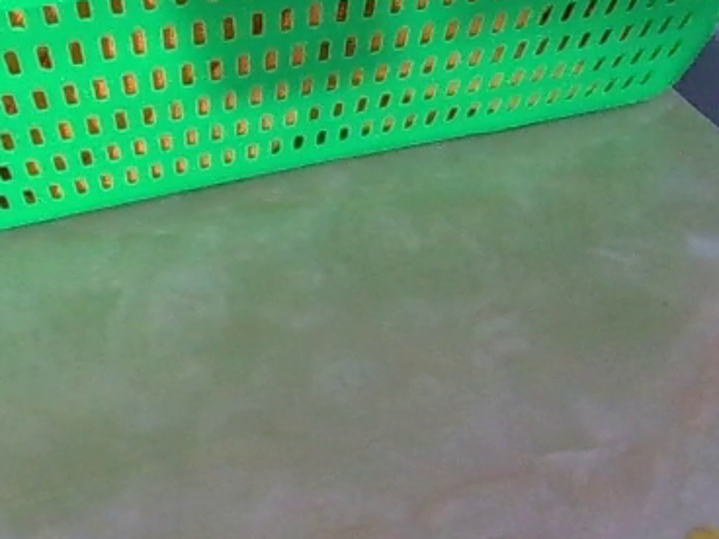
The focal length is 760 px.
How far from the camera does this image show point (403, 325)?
21.1cm

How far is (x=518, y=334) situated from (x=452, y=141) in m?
0.085

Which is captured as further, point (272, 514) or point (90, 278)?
point (90, 278)

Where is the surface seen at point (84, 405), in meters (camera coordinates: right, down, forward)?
(-0.069, 0.034, 0.185)

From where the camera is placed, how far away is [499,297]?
22.0cm

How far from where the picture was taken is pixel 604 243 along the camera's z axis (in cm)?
23.9

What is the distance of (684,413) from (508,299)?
0.173ft

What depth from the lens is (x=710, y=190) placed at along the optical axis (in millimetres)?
260

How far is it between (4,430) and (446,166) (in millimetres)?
159

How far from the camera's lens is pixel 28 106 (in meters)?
0.178

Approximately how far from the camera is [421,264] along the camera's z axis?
227 millimetres

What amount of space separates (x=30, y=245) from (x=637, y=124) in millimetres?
212

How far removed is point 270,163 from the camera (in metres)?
0.236

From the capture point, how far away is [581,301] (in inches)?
8.71

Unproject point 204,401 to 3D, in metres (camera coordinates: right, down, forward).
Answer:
(-0.039, 0.033, 0.189)

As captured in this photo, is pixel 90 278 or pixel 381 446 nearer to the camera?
pixel 381 446

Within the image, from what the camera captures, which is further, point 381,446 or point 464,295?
point 464,295

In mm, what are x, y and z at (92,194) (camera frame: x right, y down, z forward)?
(-78, -22, 216)

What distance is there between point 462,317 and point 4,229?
0.140 meters

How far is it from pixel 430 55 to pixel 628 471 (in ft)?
0.395

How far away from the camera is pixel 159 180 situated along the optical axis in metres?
0.222
